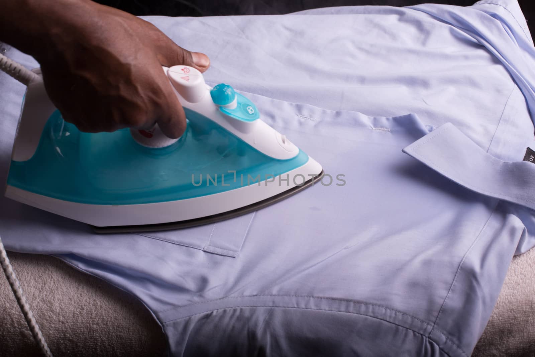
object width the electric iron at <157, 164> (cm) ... 13.5
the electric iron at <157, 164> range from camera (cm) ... 47.0
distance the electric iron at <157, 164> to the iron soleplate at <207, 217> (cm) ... 6.3
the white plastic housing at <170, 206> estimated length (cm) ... 26.3
